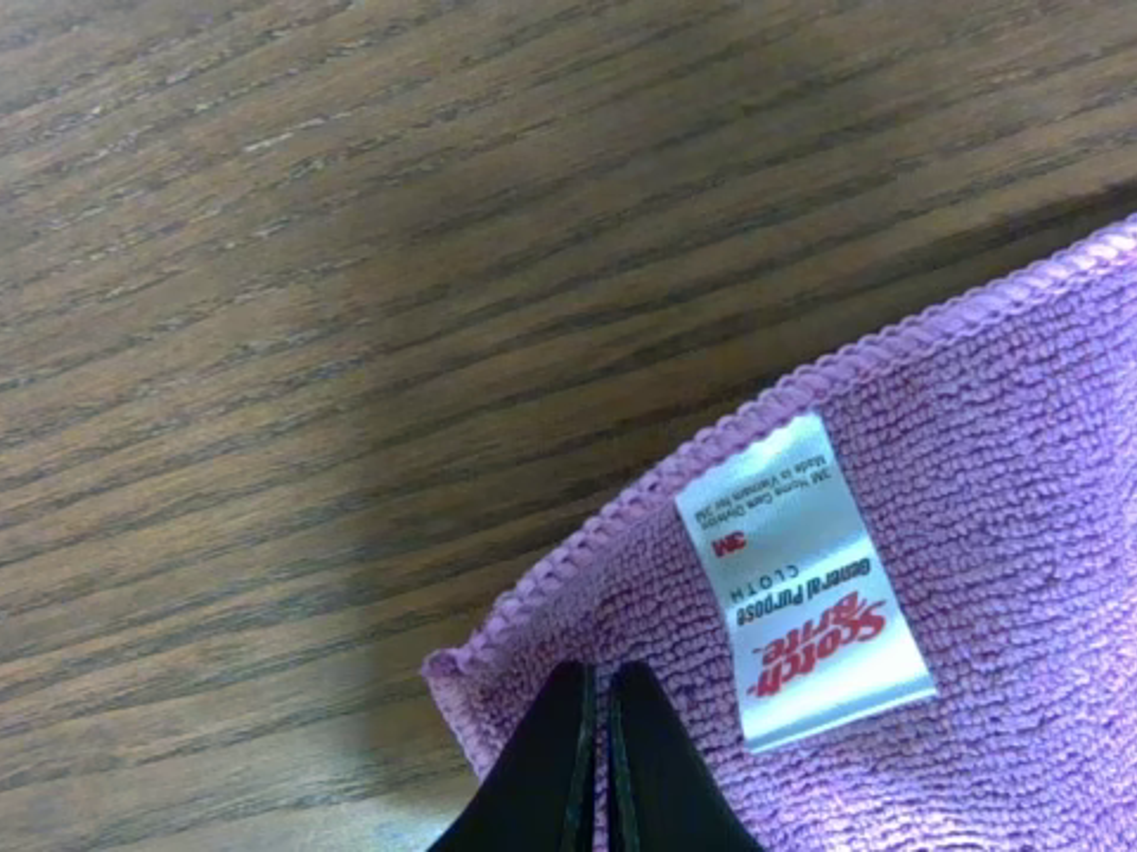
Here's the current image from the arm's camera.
Sweeping sideways from the photo's centre, which direction gets you to the small white tag located at (832, 666) before you hit the edge, right or left?

Right

Which side edge of the image, right or left, would the small white tag located at (832, 666) reach first if pushed sideways along the shortest route out?

Right

